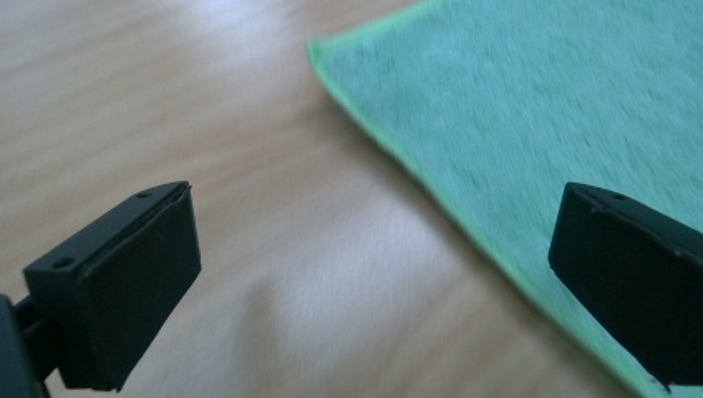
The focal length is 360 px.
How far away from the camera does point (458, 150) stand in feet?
0.494

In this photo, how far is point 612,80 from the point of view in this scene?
6.57 inches

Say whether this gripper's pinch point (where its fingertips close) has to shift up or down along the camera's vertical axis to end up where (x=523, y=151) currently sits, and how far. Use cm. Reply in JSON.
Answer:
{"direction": "up", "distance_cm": 2.2}

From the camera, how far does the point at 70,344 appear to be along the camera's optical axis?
5.7 centimetres

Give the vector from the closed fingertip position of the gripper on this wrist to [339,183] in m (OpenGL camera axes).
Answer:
(-0.015, 0.008, -0.033)

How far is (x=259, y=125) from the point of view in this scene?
15.9 centimetres

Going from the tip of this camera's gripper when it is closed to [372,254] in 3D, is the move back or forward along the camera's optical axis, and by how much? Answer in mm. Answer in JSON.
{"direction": "forward", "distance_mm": 19}

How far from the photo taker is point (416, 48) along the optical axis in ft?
0.588

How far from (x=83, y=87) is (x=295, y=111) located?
10.6 cm

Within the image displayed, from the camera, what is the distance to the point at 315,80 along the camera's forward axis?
171mm

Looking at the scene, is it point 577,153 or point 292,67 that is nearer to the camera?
point 577,153

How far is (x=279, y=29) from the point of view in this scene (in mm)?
189

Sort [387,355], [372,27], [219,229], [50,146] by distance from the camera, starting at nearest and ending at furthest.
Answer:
[387,355]
[219,229]
[50,146]
[372,27]

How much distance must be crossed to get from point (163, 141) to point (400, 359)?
13.0 centimetres

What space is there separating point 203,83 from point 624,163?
0.619ft

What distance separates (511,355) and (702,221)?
3.62 inches

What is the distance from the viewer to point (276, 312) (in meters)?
0.122

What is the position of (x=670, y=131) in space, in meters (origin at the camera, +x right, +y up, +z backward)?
(0.136, 0.029, -0.152)

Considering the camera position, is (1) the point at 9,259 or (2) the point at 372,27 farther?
(2) the point at 372,27

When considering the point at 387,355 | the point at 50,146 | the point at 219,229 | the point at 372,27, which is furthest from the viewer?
the point at 372,27

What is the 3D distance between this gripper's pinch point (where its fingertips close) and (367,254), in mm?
26

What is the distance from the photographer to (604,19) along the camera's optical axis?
0.187 m

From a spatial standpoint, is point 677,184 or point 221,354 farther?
point 677,184

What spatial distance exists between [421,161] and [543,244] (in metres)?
0.055

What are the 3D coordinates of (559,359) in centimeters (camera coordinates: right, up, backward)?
(6.6, -5.0, -11.3)

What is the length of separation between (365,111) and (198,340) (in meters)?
0.111

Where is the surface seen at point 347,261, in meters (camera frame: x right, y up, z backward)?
(-0.002, -0.022, -0.129)
